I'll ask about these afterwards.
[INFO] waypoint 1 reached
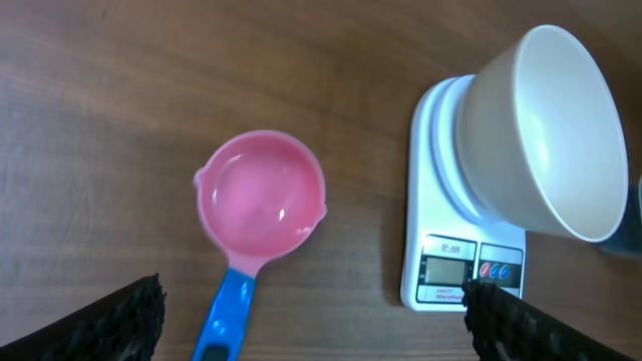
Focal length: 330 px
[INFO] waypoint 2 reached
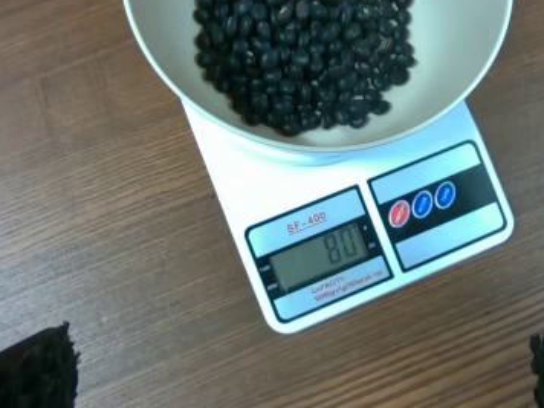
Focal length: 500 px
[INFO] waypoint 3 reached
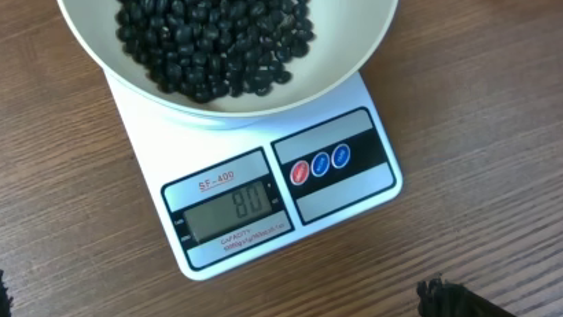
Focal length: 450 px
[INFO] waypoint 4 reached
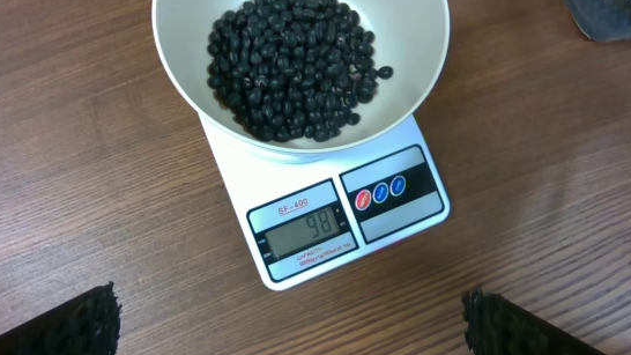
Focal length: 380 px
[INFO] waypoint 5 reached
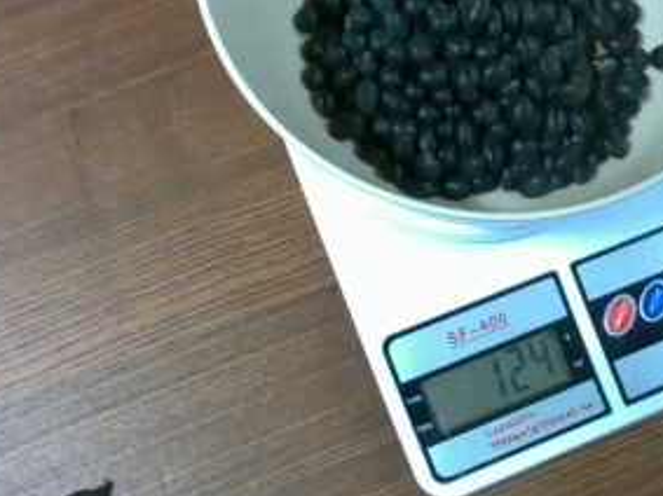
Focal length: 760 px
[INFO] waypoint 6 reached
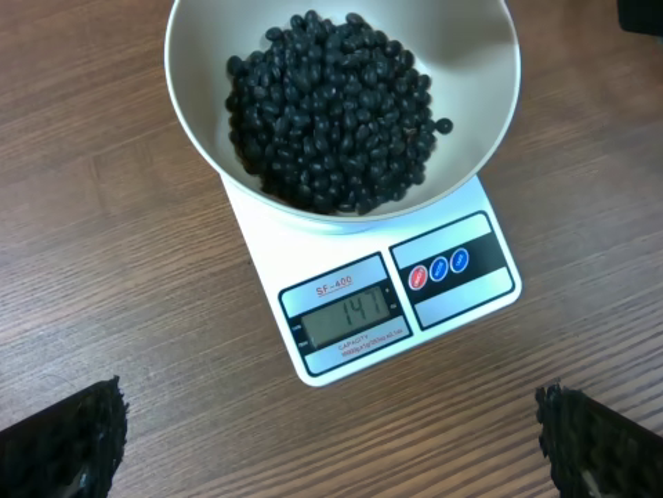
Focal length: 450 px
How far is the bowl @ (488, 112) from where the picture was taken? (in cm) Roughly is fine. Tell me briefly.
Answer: About 23 centimetres.
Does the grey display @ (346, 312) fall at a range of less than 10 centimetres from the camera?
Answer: no
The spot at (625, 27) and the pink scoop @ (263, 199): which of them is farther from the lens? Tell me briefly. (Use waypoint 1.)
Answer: The spot at (625, 27) is further away.
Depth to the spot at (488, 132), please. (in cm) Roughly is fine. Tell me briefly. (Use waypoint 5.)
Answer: It's 25 centimetres away.
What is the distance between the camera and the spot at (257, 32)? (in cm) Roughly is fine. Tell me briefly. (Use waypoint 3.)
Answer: The depth is 26 centimetres.
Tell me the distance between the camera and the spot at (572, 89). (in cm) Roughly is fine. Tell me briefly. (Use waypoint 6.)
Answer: I'd say 33 centimetres.
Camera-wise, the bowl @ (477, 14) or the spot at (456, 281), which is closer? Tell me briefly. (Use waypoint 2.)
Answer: It looks like the bowl @ (477, 14) is nearer.
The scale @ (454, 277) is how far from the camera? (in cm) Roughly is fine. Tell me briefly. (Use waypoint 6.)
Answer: Depth: 28 centimetres.
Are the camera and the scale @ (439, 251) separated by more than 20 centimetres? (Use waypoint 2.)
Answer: yes
